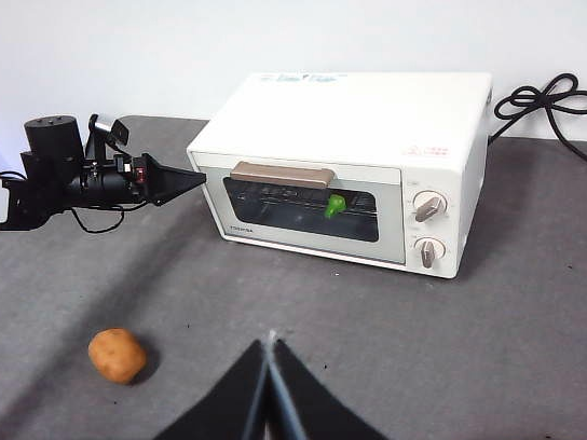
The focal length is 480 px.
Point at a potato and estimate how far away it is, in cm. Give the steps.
Location: (115, 353)
Endpoints: (96, 334), (135, 373)
Apparent size = √((135 − 96)² + (373 − 334)²) = 55 px
True size ≈ 7.7 cm
Distance = focal length × true size / apparent size = 480 × 7.7 / 55 = 67.2 cm
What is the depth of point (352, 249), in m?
0.678
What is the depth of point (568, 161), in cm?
77.7
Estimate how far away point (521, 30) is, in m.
0.724
